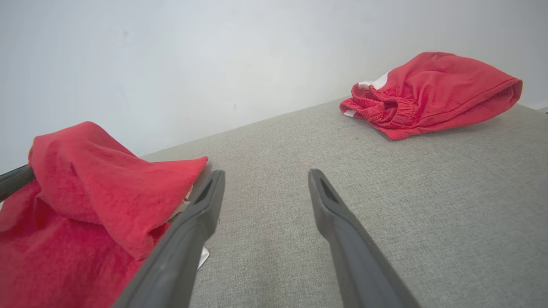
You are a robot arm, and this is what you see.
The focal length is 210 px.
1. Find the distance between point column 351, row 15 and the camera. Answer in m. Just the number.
0.471
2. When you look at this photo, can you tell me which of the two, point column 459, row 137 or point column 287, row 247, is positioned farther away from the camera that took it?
point column 459, row 137
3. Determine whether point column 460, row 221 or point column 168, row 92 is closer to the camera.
point column 460, row 221
